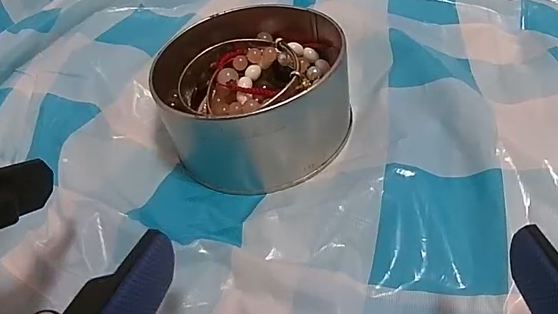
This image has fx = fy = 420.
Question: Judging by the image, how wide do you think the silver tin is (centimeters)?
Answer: ~8.5 centimeters

